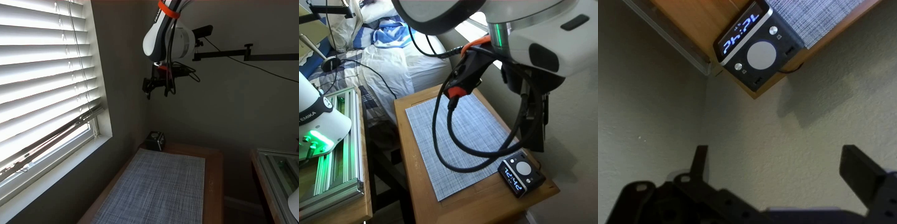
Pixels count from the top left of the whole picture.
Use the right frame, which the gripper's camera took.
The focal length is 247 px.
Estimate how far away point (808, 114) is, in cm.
45.1
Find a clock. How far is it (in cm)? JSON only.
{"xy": [782, 50], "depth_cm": 33.1}
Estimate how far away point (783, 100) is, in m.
0.528
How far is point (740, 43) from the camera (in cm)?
32.6
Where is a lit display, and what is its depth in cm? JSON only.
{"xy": [738, 32], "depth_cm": 34.3}
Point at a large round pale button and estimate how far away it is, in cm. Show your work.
Position in the image: (761, 56)
Endpoints: (746, 55), (776, 55)
Size in pixels = 776 - 746 = 30 px
True size ≈ 3.9 cm
Distance = focal length · true size / size in pixels = 247 · 3.9 / 30 = 32.1 cm
